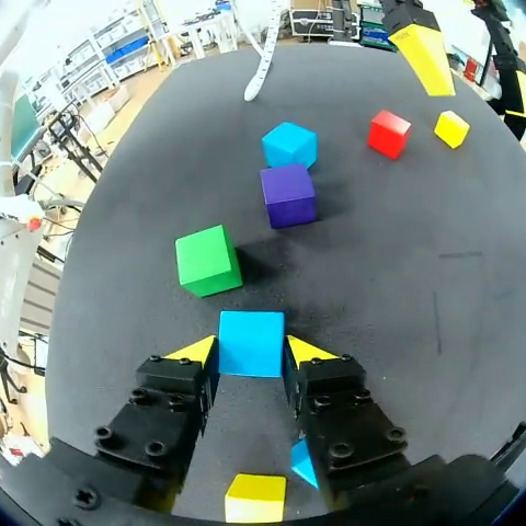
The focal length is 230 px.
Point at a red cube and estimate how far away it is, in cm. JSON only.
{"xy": [389, 132], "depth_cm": 15.1}
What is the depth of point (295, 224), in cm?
15.4
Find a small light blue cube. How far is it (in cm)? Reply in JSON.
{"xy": [289, 143], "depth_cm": 15.2}
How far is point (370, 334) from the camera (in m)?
0.120
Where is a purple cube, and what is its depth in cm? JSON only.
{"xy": [287, 185], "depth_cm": 13.5}
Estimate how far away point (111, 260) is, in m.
0.172
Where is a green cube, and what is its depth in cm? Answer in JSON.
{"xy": [206, 258], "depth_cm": 12.3}
